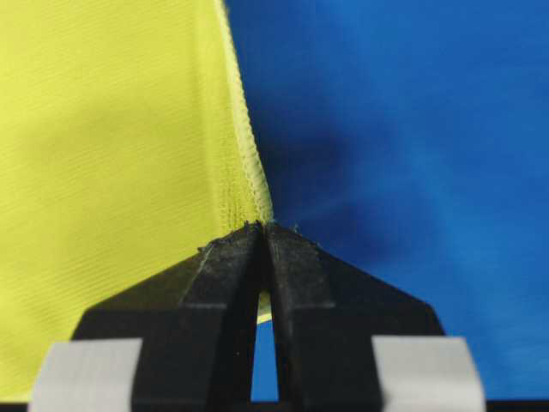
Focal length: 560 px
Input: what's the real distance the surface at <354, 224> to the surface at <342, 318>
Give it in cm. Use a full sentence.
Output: Measured point to point, the surface at <354, 224> and the surface at <342, 318> are 13.6 cm apart.
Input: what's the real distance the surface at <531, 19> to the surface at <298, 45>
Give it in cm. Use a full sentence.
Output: Measured point to point, the surface at <531, 19> and the surface at <298, 45> are 9.9 cm apart.
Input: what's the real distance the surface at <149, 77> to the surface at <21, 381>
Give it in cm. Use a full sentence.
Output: Measured point to point, the surface at <149, 77> and the surface at <21, 381> are 11.5 cm apart.
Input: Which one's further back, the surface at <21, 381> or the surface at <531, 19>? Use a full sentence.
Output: Comparing how far the surface at <21, 381> and the surface at <531, 19> are from the camera, the farther is the surface at <531, 19>.
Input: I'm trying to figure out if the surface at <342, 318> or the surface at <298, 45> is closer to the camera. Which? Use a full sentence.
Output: Out of the surface at <342, 318> and the surface at <298, 45>, closest to the camera is the surface at <342, 318>.
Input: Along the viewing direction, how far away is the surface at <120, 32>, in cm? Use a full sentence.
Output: The estimated depth of the surface at <120, 32> from the camera is 20.7 cm.
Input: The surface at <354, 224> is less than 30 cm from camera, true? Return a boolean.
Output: True
